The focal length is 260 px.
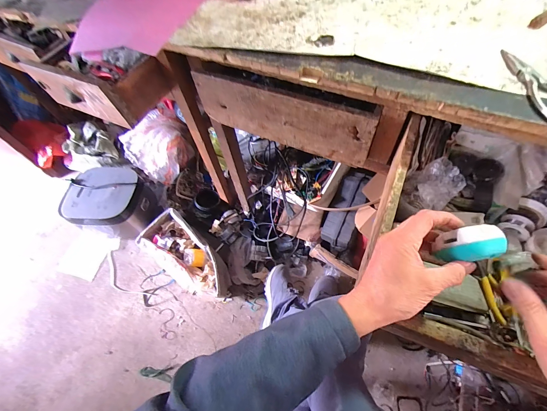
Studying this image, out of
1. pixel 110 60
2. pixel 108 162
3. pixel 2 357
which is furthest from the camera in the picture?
pixel 108 162

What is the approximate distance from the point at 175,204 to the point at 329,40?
3.293ft

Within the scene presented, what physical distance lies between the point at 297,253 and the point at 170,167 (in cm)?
68.4

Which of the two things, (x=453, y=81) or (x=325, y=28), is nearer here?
(x=453, y=81)

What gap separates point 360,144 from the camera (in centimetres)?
49.7

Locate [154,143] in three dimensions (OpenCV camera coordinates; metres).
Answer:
(-0.533, -0.277, 1.164)

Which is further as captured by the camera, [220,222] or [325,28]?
[220,222]

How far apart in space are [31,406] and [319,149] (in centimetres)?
121.4

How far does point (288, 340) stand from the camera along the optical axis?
0.918ft

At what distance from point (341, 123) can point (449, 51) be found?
18.4cm

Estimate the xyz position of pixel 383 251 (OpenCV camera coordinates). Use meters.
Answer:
(0.123, 0.052, 0.289)

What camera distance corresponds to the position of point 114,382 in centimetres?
90.0

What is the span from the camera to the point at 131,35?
1.727ft

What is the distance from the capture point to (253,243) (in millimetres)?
1058

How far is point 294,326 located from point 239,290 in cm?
78.7

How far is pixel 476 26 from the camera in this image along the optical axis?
0.417m

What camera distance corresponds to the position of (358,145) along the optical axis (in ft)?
1.637

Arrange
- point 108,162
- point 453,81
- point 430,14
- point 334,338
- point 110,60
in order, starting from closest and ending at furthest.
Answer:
point 334,338 < point 453,81 < point 430,14 < point 110,60 < point 108,162

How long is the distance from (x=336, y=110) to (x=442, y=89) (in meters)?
0.161

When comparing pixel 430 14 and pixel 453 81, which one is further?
pixel 430 14

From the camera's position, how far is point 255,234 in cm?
105.5

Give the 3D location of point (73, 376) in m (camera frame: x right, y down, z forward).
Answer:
(-0.666, 0.570, 0.863)

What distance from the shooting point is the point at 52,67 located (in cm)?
67.3
